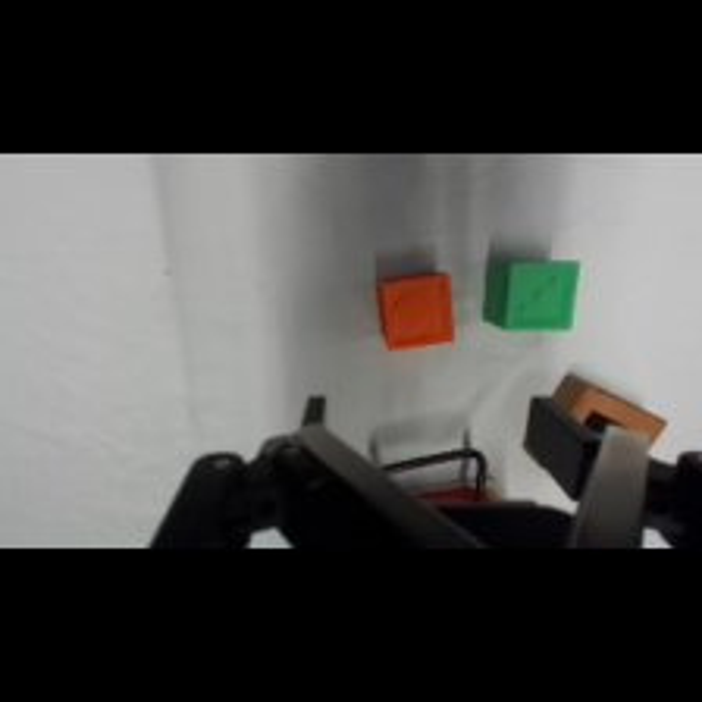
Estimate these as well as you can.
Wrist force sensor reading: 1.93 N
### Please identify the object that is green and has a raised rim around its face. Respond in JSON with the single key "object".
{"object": "block"}

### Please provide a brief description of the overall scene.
The photograph shows a few small, colourful objects resting on a white, slightly creased surface. Dark gripper fingers extend into view from the lower edge, and black bands border the image at the top and bottom.

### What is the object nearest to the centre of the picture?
It is an orange block.

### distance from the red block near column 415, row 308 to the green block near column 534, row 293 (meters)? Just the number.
0.095

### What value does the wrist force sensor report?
The wrist force sensor reports 1.93 N.

